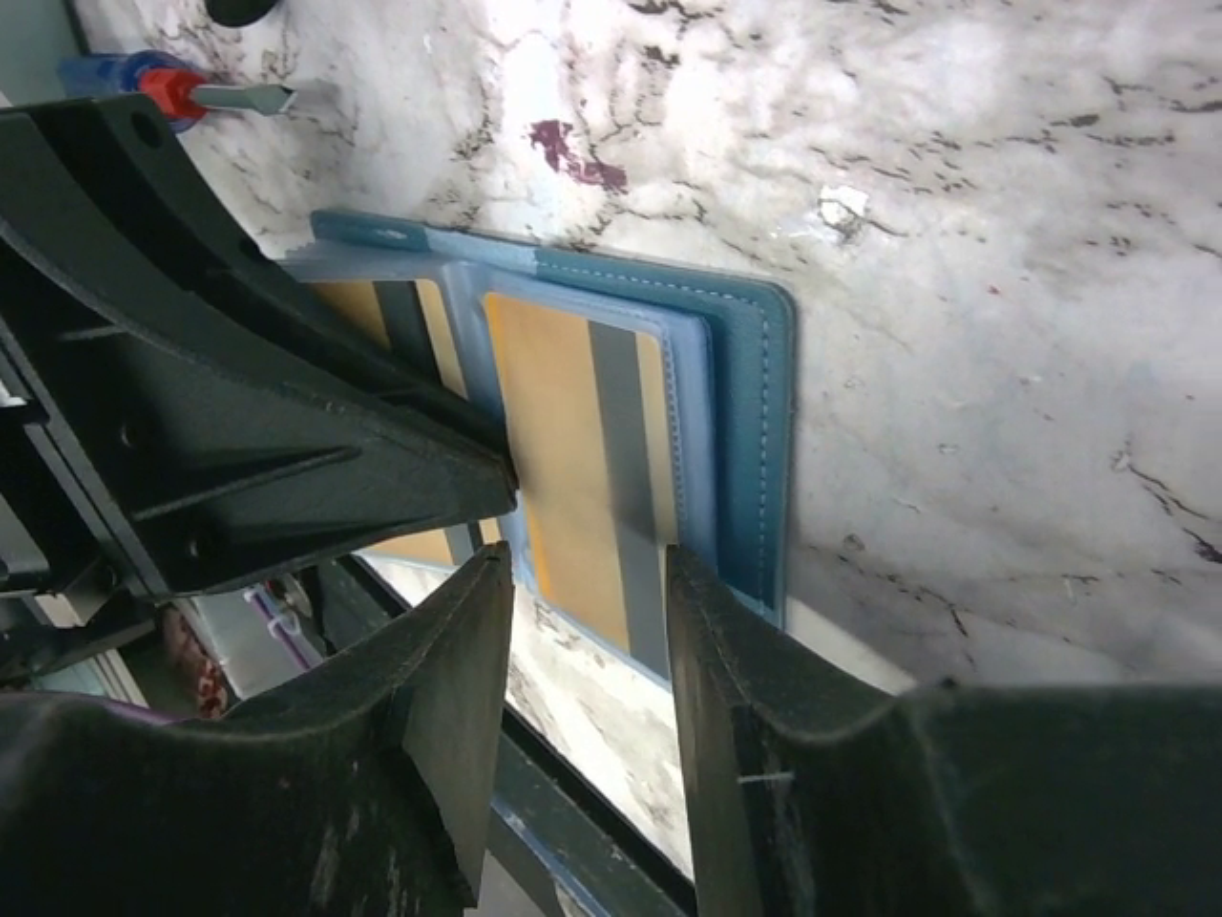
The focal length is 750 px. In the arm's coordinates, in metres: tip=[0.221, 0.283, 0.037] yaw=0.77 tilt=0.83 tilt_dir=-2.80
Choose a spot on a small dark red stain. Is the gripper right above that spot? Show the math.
Small dark red stain: at (548, 134)
Spot straight below the gripper: (641, 528)
Offset right in the picture ≈ -0.029 m
Offset up in the picture ≈ 0.074 m
Picture right, in the arm's axes = (cos(yaw), sin(yaw)) = (cos(0.77), sin(0.77)) = (0.718, 0.696)
Picture up, in the arm's axes = (-sin(yaw), cos(yaw)) = (-0.696, 0.718)
Move = offset right * picture right + offset up * picture up = -0.029 * (0.718, 0.696) + 0.074 * (-0.696, 0.718) = (-0.072, 0.033) m
Target = tip + move = (0.221, 0.283) + (-0.072, 0.033) = (0.149, 0.316) m
Distance to move = sqrt((-0.072)^2 + 0.033^2) = 0.079 m
Lined up (within 0.02 m)? 0.079 >= 0.02, so no
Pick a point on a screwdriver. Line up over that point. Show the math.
Screwdriver: at (180, 90)
Spot straight below the gripper: (641, 528)
Offset right in the picture ≈ -0.172 m
Offset up in the picture ≈ 0.076 m
Picture right, in the arm's axes = (cos(yaw), sin(yaw)) = (cos(0.77), sin(0.77)) = (0.718, 0.696)
Picture up, in the arm's axes = (-sin(yaw), cos(yaw)) = (-0.696, 0.718)
Move = offset right * picture right + offset up * picture up = -0.172 * (0.718, 0.696) + 0.076 * (-0.696, 0.718) = (-0.176, -0.065) m
Target = tip + move = (0.221, 0.283) + (-0.176, -0.065) = (0.045, 0.218) m
Distance to move = sqrt((-0.176)^2 + (-0.065)^2) = 0.188 m
Already lined up (within 0.02 m)? 0.188 >= 0.02, so no
